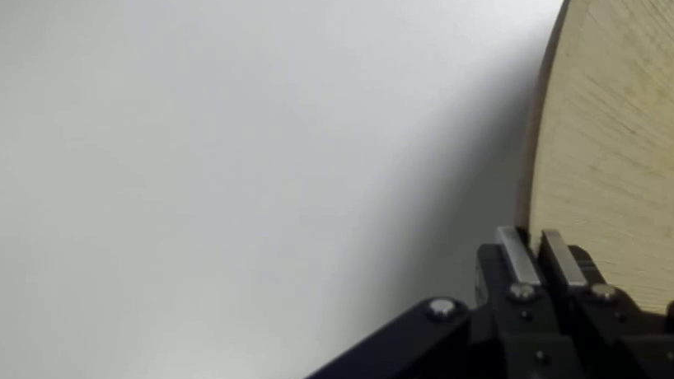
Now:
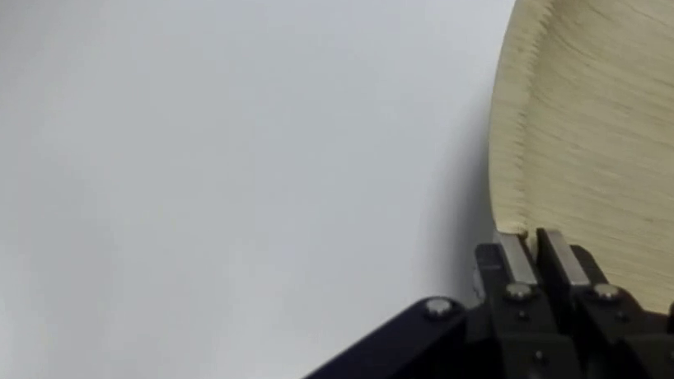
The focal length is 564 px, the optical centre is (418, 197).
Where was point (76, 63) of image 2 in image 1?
[27, 95]
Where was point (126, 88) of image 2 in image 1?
[80, 122]
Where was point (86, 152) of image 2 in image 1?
[39, 178]
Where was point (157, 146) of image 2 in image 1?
[112, 176]
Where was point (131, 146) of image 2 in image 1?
[86, 175]
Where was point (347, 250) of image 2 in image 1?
[283, 270]
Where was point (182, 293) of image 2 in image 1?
[136, 304]
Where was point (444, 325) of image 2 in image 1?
on the gripper
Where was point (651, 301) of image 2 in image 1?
hidden
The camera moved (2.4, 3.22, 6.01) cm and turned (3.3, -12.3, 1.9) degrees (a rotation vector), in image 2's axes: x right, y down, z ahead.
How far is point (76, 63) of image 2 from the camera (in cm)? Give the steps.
In image 1: (27, 95)
Lens distortion: small
Corrected for the turn = (27, 95) rotated by (-3.3, 12.3, -1.9) degrees = (185, 147)
Disparity in x = 185 − 76 = 109 px
Pixels from centre = 185 − 418 = -233 px
Depth = (focal length × move right − pixels from centre × move ahead) / disparity = (564 × 2.4 − (-233) × 6.01) / 109 = (1353.6 − (-1400.33)) / 109 = 2753.93 / 109 = 25.3 cm
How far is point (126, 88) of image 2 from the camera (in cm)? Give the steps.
In image 1: (80, 122)
Lens distortion: small
Corrected for the turn = (80, 122) rotated by (-3.3, 12.3, -1.9) degrees = (228, 169)
Disparity in x = 228 − 126 = 102 px
Pixels from centre = 228 − 418 = -190 px
Depth = (focal length × move right − pixels from centre × move ahead) / disparity = (564 × 2.4 − (-190) × 6.01) / 102 = (1353.6 − (-1141.9)) / 102 = 2495.5 / 102 = 24.5 cm
